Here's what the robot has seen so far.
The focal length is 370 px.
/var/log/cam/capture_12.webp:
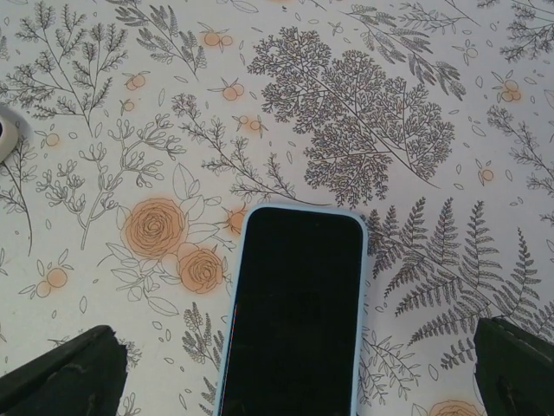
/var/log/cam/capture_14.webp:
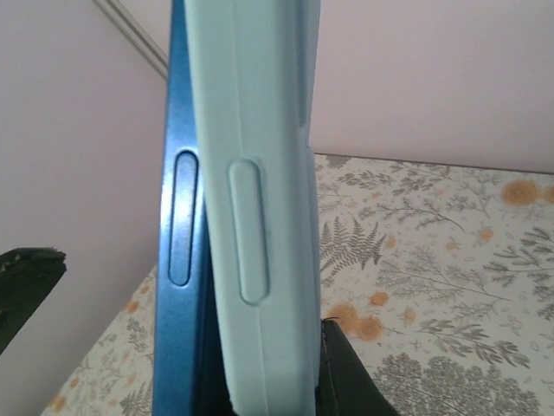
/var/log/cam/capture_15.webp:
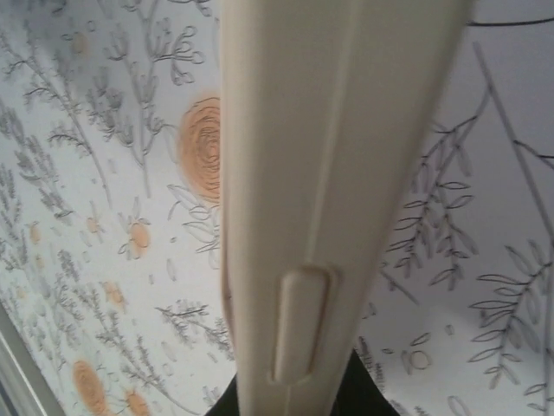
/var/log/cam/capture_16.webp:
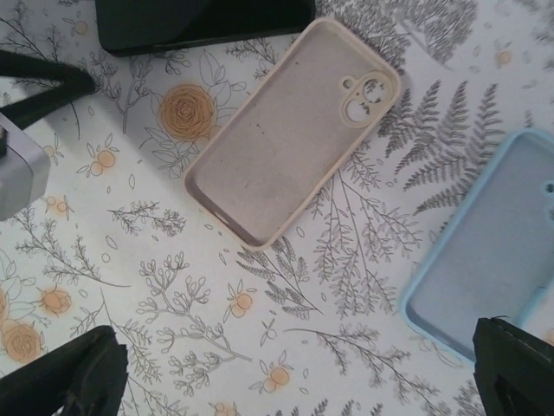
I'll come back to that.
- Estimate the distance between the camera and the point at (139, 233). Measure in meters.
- 0.263 m.
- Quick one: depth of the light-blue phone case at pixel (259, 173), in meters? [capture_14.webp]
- 0.043 m.
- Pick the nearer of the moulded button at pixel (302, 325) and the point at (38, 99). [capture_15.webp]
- The moulded button at pixel (302, 325).
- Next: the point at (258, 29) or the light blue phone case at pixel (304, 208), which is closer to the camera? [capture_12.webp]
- The light blue phone case at pixel (304, 208).
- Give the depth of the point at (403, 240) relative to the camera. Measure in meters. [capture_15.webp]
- 0.102 m.
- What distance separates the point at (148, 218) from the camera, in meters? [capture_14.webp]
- 0.829 m.
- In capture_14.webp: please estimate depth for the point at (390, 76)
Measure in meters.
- 0.452 m.
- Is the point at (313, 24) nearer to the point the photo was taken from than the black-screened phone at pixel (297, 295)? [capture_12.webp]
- No.
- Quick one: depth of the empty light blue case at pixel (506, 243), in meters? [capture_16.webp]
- 0.240 m.
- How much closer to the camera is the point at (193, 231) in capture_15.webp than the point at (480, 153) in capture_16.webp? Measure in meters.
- 0.089 m.
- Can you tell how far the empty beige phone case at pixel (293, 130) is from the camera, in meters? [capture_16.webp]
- 0.254 m.
